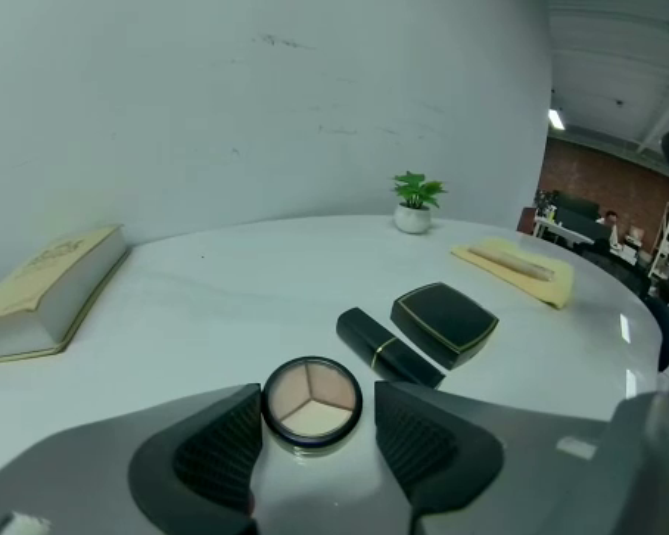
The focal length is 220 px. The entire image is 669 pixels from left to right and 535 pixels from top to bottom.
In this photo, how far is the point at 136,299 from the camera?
6.74 inches

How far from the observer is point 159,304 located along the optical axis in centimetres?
17.0

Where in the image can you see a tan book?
(39, 292)

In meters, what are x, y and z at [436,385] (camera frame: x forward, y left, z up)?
(0.105, -0.056, -0.062)

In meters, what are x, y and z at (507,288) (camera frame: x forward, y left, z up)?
(0.229, -0.206, -0.022)

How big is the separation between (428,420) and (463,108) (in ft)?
2.73

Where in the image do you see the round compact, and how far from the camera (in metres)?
(311, 398), 0.095 metres

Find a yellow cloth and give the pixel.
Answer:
(547, 291)

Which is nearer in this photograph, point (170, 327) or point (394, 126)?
point (170, 327)

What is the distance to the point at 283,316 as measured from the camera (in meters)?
0.17

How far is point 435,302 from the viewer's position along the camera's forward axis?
0.17 meters

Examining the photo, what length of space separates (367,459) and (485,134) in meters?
1.00

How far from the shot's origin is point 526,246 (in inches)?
14.71

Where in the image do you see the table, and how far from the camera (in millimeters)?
(224, 304), 179 millimeters

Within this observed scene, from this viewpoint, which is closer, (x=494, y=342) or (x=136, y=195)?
(x=494, y=342)

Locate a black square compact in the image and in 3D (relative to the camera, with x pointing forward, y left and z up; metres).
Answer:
[445, 320], at (0.147, -0.079, -0.037)

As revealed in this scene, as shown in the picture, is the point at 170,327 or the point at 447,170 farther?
the point at 447,170

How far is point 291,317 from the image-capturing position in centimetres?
17.1

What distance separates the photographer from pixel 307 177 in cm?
40.7

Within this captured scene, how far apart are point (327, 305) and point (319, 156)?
0.33 metres

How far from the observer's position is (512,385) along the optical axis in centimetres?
11.6

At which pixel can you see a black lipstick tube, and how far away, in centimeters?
(389, 348), 12.2 centimeters
